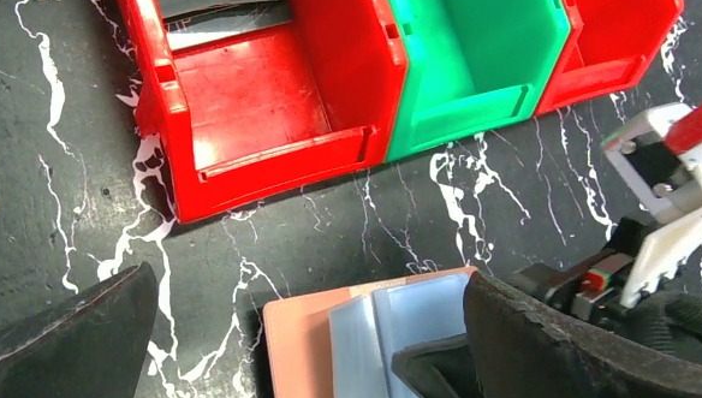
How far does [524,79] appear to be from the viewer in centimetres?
34.1

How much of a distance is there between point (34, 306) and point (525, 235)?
313mm

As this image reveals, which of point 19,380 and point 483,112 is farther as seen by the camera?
point 483,112

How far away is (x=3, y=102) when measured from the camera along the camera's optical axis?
0.240 meters

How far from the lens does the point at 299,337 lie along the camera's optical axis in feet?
0.891

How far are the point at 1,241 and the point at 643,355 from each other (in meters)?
0.256

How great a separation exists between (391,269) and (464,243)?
0.199 ft

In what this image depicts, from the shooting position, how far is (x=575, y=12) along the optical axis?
31.8 centimetres

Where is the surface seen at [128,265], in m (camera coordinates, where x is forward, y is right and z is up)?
(0.255, -0.113, -0.034)

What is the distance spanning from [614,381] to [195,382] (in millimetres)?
230

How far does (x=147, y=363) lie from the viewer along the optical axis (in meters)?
0.252

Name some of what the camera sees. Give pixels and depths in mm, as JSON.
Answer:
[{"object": "red bin", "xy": [271, 100], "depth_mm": 304}, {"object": "green bin", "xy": [469, 64], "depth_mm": 373}, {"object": "card holder", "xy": [309, 391], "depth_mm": 268}]

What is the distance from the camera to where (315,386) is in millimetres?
270

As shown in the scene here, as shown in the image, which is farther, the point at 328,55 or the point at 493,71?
the point at 493,71

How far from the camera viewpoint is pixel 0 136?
238mm

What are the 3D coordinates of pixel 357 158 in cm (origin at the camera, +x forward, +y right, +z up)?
(28.8, 0.3, 2.2)

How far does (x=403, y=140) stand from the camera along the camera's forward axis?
0.294m

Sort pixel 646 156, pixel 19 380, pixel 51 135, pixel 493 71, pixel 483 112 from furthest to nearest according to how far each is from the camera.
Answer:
pixel 493 71 > pixel 483 112 > pixel 51 135 > pixel 646 156 > pixel 19 380
